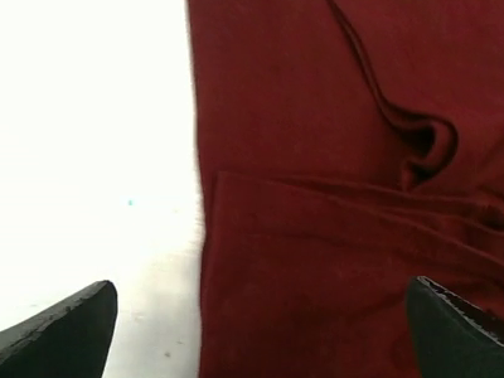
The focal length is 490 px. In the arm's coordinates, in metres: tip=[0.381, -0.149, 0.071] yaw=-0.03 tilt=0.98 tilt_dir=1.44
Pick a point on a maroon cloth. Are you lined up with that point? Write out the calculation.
Maroon cloth: at (441, 86)
Spot straight below the gripper: (248, 286)
Offset right in the picture ≈ 0.081 m
Offset up in the picture ≈ 0.085 m
Picture right, in the arm's axes = (cos(yaw), sin(yaw)) = (cos(-0.03), sin(-0.03)) = (1.000, -0.030)
Picture up, in the arm's axes = (-sin(yaw), cos(yaw)) = (0.030, 1.000)
Move = offset right × picture right + offset up × picture up = 0.081 × (1.000, -0.030) + 0.085 × (0.030, 1.000) = (0.084, 0.083) m
Goal = tip + move = (0.381, -0.149) + (0.084, 0.083) = (0.465, -0.066) m
Distance to move = √(0.084² + 0.083²) = 0.118 m
Lined up (within 0.02 m)? 0.118 ≥ 0.02, so no
